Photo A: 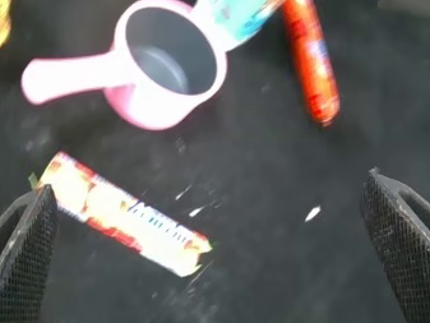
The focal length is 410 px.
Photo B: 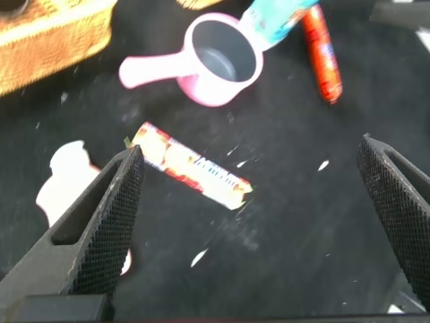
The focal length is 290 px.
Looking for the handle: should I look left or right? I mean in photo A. left
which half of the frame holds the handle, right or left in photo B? left
